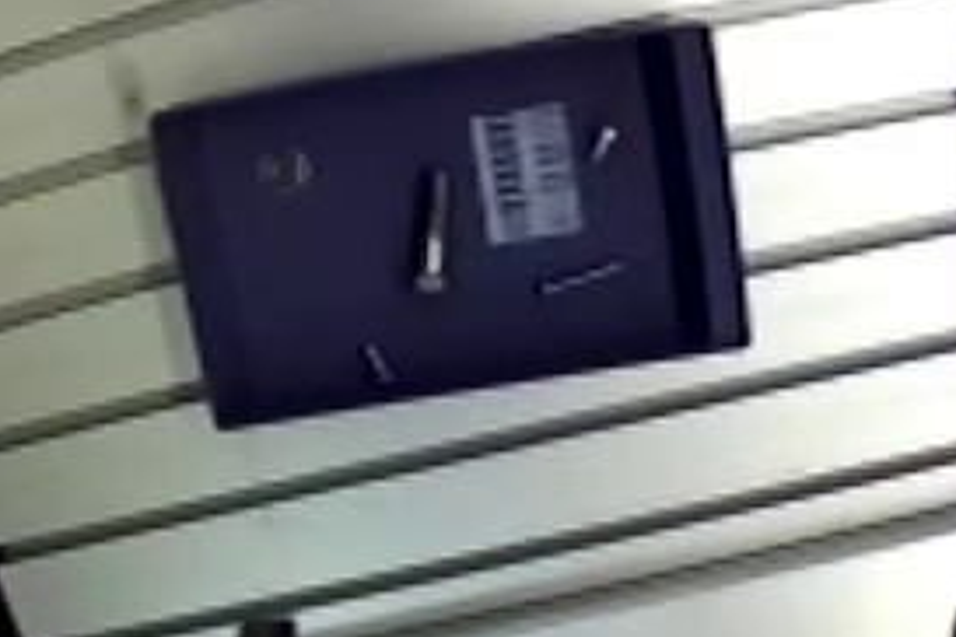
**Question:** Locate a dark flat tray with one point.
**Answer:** x=278, y=292

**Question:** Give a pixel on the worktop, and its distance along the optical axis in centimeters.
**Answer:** x=845, y=502, 55.4 centimetres

